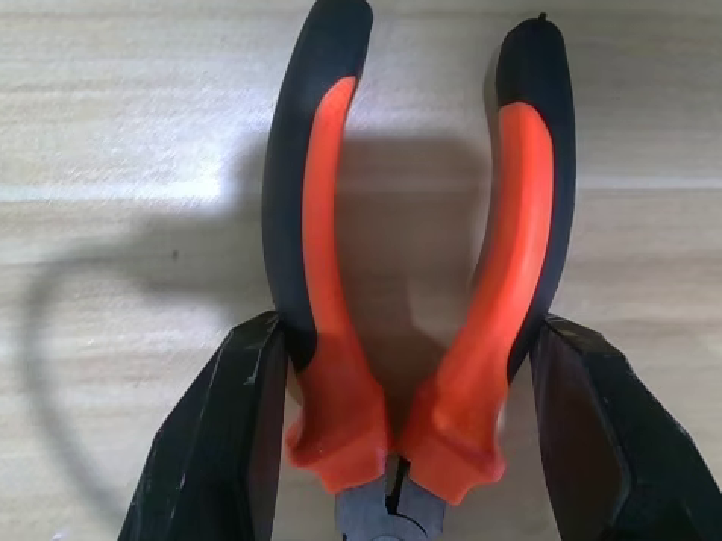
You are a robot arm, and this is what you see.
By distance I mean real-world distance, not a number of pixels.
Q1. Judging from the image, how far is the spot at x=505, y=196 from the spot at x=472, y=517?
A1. About 0.072 metres.

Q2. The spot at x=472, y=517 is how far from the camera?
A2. About 0.131 metres.

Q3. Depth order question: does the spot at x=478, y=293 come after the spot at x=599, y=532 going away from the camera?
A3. Yes.

